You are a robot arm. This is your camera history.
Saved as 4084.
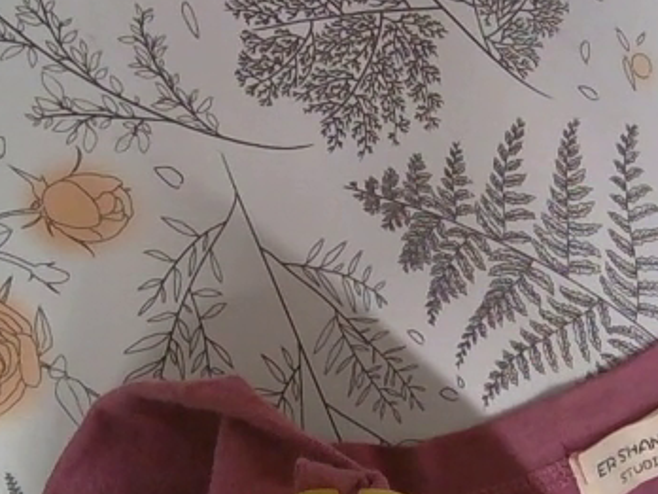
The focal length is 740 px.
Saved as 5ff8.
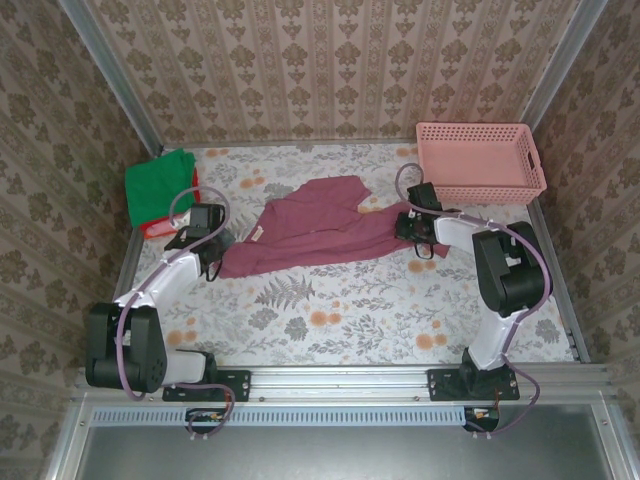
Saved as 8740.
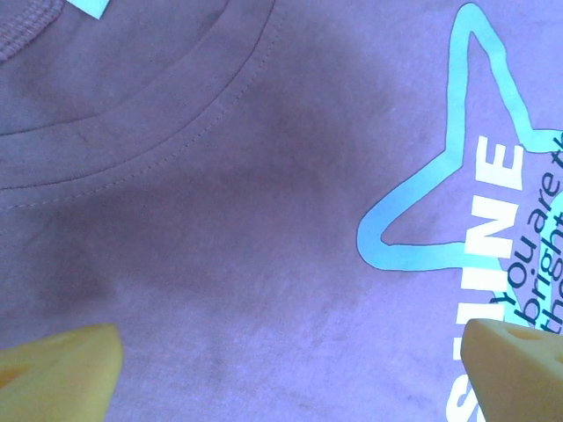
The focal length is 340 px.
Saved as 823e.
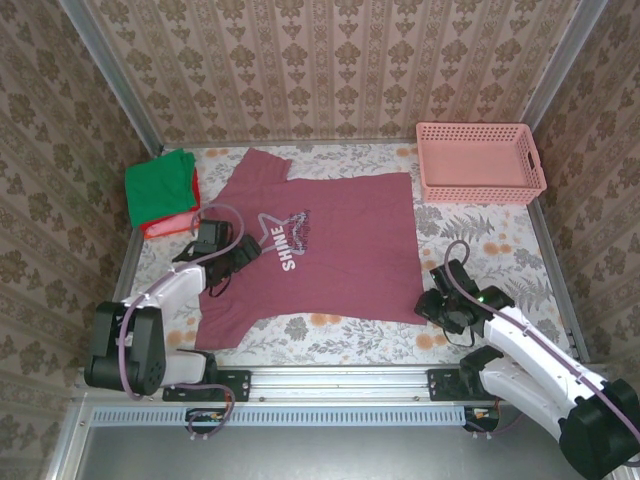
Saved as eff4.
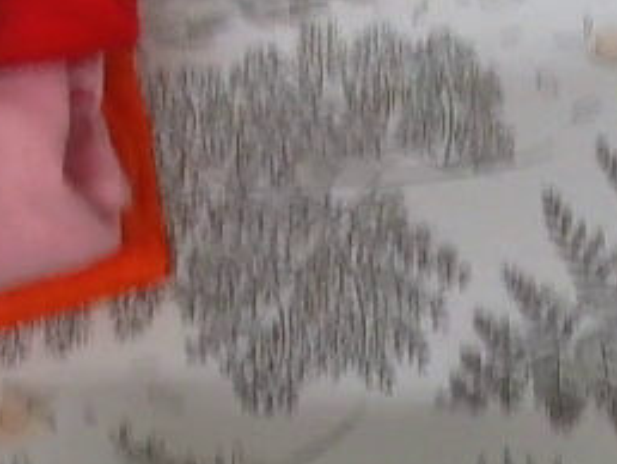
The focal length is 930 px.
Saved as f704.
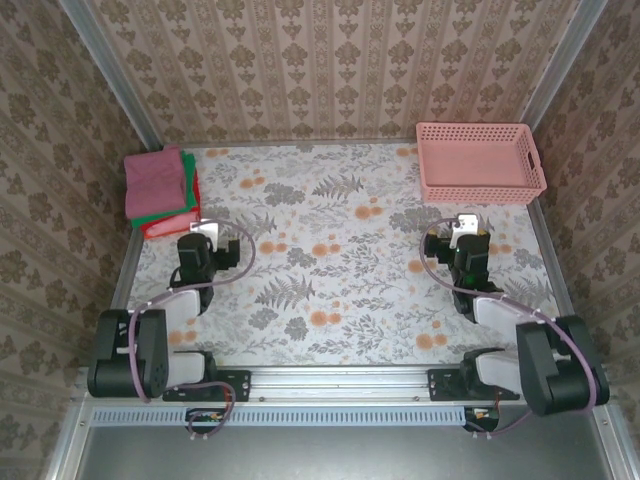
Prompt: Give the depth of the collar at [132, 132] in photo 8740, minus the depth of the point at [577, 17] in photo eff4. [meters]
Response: -0.114

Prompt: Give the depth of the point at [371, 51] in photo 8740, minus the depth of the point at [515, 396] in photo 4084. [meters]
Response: -0.045

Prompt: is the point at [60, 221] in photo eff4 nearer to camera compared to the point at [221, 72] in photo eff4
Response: yes

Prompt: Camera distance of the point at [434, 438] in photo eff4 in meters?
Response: 0.174

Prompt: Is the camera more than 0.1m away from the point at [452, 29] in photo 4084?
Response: yes

